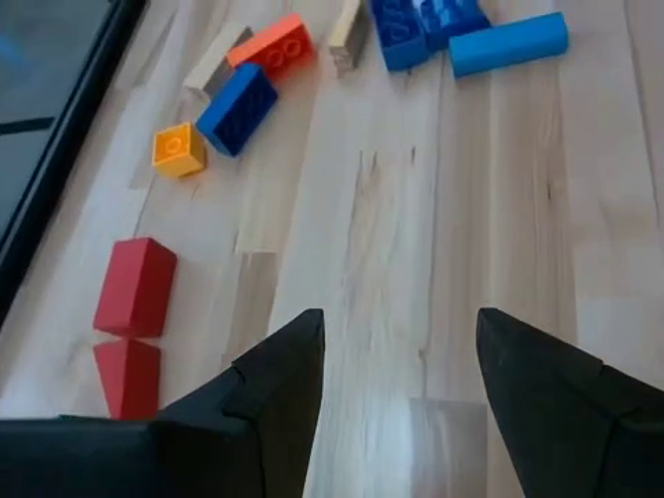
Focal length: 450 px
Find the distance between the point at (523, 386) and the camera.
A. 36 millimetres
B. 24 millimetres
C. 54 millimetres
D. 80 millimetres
D
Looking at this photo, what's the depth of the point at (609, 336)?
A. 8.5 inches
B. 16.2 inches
A
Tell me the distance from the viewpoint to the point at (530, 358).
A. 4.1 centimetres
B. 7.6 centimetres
B
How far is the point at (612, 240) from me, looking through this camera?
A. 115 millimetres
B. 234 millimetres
B
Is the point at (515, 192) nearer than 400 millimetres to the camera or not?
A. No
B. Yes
B
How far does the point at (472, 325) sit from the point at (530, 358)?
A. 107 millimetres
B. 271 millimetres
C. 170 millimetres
C
